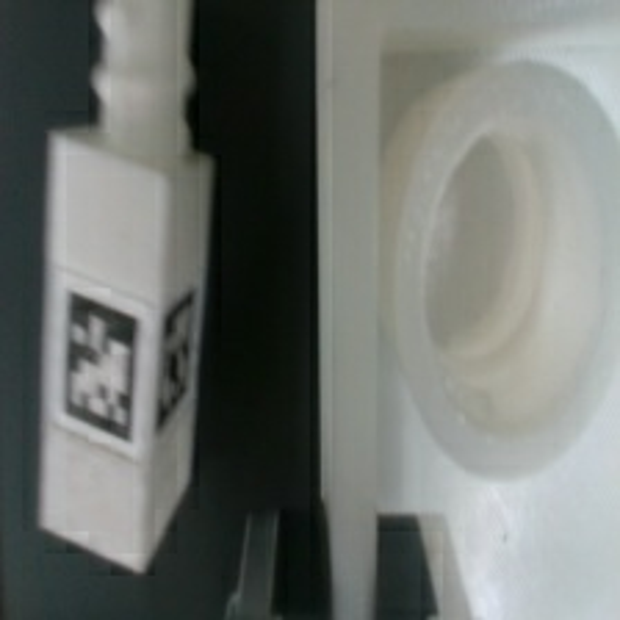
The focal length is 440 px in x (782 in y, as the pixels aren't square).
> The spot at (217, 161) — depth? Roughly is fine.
126 mm.
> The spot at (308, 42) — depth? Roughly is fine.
118 mm.
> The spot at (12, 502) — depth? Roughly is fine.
153 mm.
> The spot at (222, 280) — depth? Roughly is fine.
131 mm.
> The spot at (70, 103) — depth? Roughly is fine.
130 mm.
